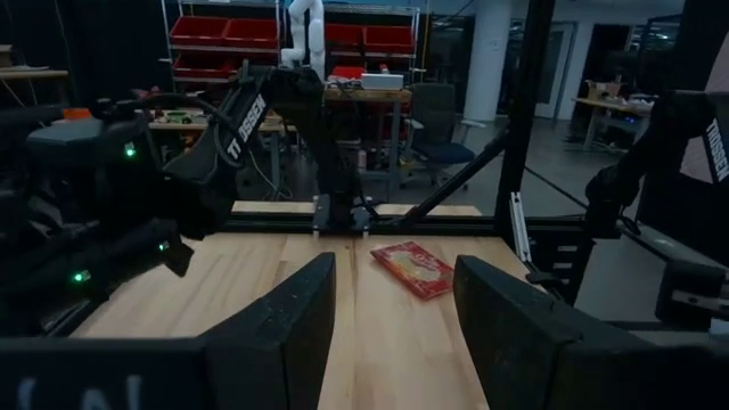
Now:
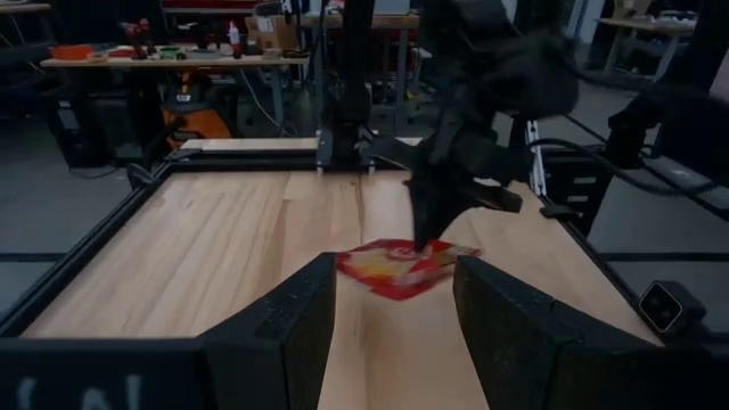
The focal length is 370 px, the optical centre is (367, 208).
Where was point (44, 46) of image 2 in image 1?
[57, 107]
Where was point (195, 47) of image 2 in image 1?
[200, 112]
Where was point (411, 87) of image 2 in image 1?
[404, 154]
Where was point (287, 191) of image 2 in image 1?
[284, 253]
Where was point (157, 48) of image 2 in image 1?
[165, 112]
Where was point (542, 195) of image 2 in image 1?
[527, 261]
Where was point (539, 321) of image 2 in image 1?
on the gripper
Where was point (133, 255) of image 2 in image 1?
[130, 312]
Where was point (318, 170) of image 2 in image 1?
[314, 233]
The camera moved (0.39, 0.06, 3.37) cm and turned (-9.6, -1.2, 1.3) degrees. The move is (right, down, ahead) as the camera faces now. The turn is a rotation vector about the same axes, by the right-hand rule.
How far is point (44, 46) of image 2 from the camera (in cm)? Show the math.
Same point in image 1: (57, 107)
Lens distortion: small
With the camera's turn undone = (57, 107) rotated by (9.6, 1.2, -1.3) degrees = (49, 47)
Disparity in x = 49 − 44 = 5 px, too small to triangulate
Estimated depth ≈ 288.1 cm
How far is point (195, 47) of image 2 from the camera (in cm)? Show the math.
Same point in image 1: (200, 112)
Lens distortion: small
With the camera's turn undone = (200, 112) rotated by (9.6, 1.2, -1.3) degrees = (197, 47)
Disparity in x = 197 − 195 = 2 px, too small to triangulate
Estimated depth ≈ 270.7 cm
